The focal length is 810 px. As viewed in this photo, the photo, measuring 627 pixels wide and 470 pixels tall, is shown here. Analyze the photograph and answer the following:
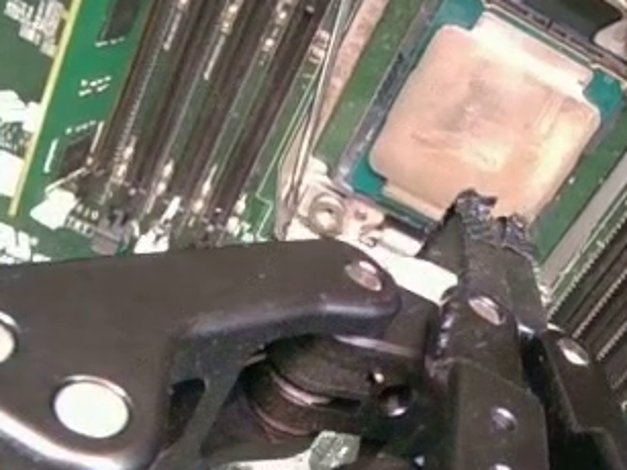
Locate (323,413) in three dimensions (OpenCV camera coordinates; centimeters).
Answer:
(0.1, 2.4, 10.8)

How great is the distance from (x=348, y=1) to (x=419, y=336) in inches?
3.69

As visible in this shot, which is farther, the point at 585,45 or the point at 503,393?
the point at 585,45

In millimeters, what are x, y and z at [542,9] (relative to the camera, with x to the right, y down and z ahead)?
(49, -49, 175)

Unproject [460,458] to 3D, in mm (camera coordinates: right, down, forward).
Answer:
(14, 22, 78)

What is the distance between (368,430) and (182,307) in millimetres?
36

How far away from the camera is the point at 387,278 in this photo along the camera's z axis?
0.112m

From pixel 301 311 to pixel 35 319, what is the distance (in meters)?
0.032

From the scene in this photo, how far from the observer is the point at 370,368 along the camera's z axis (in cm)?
10.7

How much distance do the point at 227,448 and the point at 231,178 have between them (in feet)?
0.357

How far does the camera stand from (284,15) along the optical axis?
0.602 feet

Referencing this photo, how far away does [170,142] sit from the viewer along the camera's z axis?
20.1 cm

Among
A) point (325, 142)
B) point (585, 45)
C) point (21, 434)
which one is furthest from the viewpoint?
point (325, 142)

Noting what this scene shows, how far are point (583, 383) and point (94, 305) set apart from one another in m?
0.069

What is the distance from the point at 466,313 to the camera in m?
0.116

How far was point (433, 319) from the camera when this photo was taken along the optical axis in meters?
0.118

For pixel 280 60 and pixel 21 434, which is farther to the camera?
pixel 280 60

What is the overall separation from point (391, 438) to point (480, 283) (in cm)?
3.6

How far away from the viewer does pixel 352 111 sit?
19.3 centimetres

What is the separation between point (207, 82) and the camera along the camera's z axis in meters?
0.193

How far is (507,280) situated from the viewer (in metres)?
0.137

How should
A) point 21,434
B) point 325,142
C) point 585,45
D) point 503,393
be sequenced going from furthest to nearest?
1. point 325,142
2. point 585,45
3. point 503,393
4. point 21,434

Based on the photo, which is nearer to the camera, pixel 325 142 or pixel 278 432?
pixel 278 432
